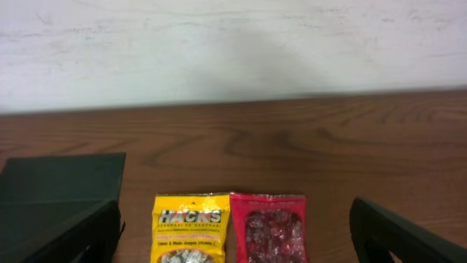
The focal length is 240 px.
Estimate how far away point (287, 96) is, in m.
0.477
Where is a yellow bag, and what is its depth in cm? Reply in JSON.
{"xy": [190, 215], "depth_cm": 33.5}
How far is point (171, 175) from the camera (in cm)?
38.3
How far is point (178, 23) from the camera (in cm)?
34.0
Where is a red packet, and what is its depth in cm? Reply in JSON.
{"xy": [268, 215], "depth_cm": 32.7}
